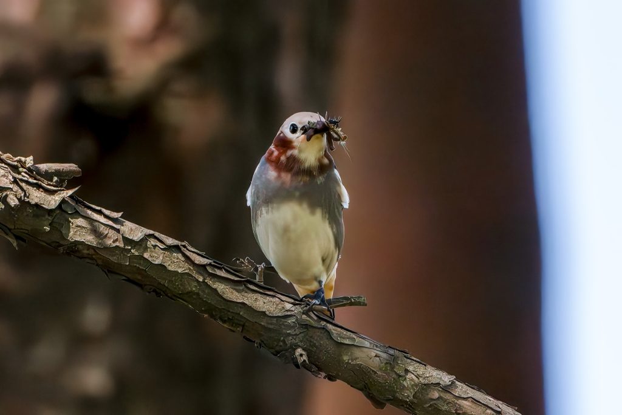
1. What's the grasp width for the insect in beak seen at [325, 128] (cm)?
Approximately 1.7 centimetres.
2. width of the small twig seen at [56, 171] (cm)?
I'd put it at 0.9 centimetres.
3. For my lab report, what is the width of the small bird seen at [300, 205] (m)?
roughly 0.062 metres
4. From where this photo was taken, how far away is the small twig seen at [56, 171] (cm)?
About 43.5 centimetres from the camera.
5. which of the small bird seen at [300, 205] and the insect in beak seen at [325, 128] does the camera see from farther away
The farther one is the small bird.
